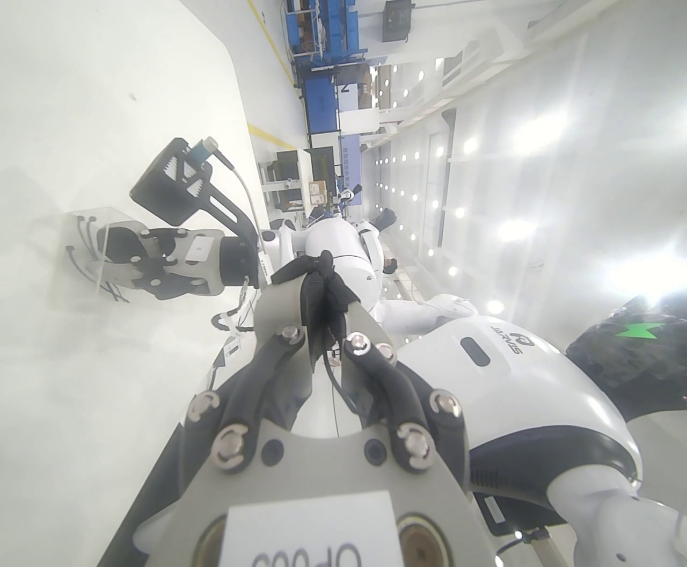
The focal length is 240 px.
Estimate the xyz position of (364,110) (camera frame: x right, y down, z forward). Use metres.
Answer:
(0.806, -4.089, 5.725)

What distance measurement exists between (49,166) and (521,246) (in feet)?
17.960

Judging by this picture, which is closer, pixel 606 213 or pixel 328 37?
pixel 606 213

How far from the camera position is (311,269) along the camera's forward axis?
12.5cm

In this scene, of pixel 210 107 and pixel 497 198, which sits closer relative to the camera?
pixel 210 107

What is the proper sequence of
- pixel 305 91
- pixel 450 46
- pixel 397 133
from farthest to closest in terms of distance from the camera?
1. pixel 397 133
2. pixel 305 91
3. pixel 450 46

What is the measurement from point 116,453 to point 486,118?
634.5 centimetres

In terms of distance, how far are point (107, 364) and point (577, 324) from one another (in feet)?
17.039

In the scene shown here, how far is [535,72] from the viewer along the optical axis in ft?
12.298

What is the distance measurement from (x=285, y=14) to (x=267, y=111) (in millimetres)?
2688

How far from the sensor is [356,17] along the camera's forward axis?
4.078m

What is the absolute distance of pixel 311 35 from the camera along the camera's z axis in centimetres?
435.5

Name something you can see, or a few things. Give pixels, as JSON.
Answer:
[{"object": "clear plastic tray", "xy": [113, 214]}, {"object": "zip ties", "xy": [78, 232]}]

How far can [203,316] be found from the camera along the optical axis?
0.429 metres

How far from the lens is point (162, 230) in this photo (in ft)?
0.864

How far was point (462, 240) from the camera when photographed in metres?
5.495

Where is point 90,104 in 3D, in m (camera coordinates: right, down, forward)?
(-0.263, -0.194, 0.263)

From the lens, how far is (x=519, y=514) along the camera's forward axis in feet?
1.411
